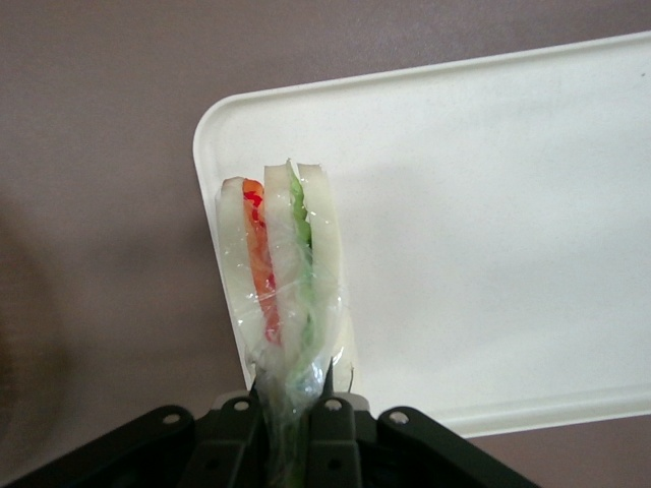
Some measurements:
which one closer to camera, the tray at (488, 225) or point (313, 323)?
point (313, 323)
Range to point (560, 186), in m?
approximately 0.260 metres
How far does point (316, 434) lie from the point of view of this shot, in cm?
approximately 10.0 centimetres
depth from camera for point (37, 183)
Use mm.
approximately 257 millimetres
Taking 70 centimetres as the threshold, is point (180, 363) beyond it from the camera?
no
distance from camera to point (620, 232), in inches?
approximately 10.6 inches
